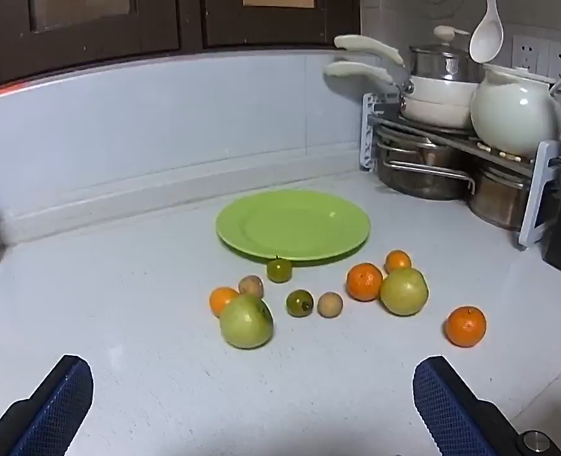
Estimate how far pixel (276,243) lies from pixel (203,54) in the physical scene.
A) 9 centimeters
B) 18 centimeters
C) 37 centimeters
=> C
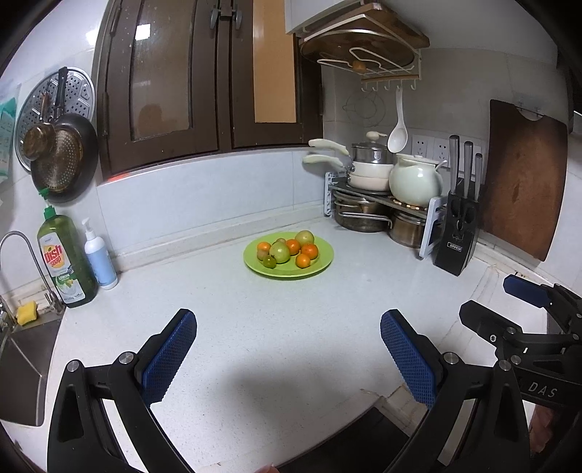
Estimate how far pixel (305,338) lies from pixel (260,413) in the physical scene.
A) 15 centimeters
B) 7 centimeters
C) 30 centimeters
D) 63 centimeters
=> A
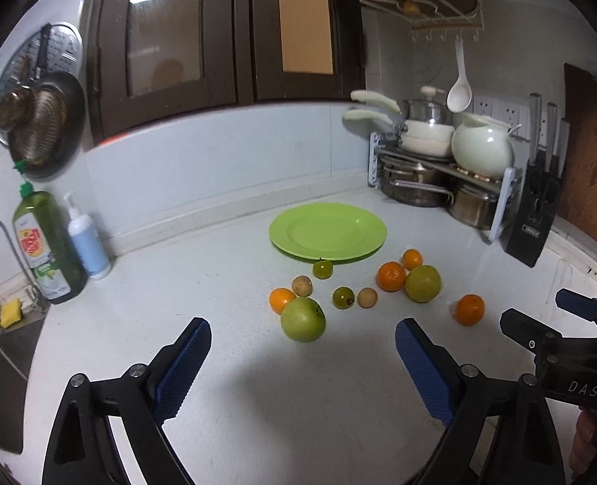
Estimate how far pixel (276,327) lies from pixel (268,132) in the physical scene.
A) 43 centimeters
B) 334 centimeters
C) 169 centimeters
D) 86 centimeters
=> A
